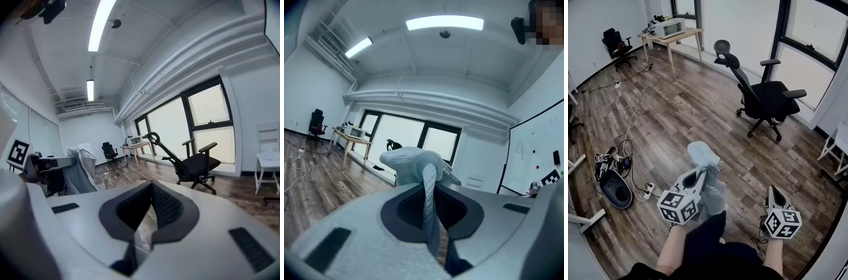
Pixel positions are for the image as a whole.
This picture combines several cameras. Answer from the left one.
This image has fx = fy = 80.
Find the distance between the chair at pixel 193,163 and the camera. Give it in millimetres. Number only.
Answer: 1007
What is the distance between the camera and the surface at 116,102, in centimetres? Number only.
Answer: 416.0
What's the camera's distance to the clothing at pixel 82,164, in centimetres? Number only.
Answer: 20.5
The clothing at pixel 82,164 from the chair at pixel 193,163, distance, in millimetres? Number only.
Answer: 1245
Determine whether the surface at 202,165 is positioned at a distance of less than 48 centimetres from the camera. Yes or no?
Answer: no
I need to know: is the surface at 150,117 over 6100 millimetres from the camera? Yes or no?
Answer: no
